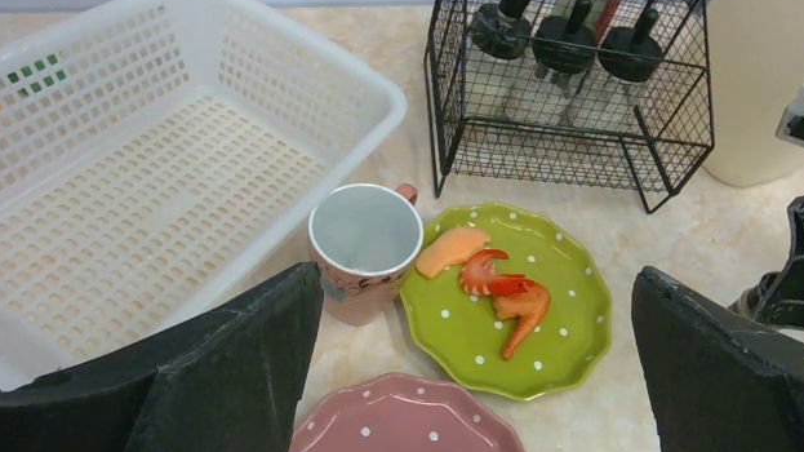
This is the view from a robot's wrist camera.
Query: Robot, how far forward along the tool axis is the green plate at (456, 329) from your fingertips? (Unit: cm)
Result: Roughly 14.5 centimetres ahead of the tips.
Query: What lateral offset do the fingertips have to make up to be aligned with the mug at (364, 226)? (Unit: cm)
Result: Best guess: 8.6 centimetres to the left.
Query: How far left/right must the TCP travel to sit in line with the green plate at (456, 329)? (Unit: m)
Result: 0.013 metres to the left, roughly.
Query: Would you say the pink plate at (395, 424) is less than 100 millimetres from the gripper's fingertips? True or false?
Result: false
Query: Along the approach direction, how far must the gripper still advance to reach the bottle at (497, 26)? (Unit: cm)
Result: Roughly 37.8 centimetres ahead of the tips.
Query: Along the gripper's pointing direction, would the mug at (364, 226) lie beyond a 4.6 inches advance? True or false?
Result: true
